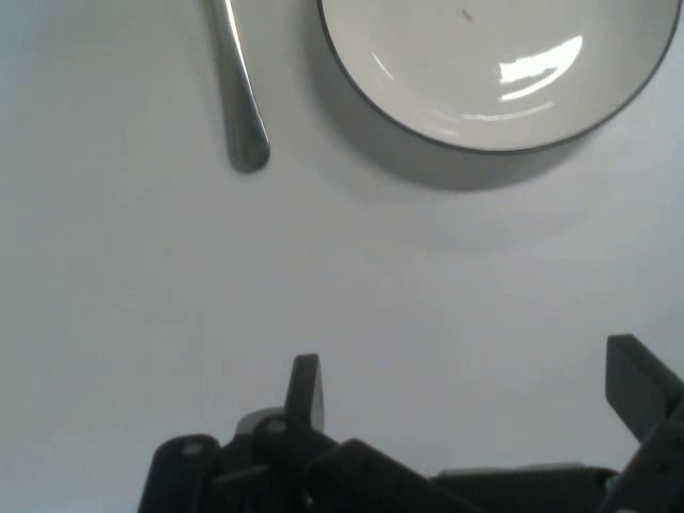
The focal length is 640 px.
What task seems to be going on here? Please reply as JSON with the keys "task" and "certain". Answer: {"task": "possibly handling or arranging tableware with a gripper, though nothing is being held between its jaws", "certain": false}
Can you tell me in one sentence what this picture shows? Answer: A black gripper with its jaws apart is seen from above over a pale surface, with part of a dark-rimmed, off-white dish and the end of a metal utensil handle at the top.
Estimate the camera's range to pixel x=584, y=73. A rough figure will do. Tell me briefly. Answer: The camera is 0.34 m from pixel x=584, y=73.
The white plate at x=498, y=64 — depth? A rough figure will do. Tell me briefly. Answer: That's 0.35 m.
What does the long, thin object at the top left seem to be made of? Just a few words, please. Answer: Shiny, silvery metal
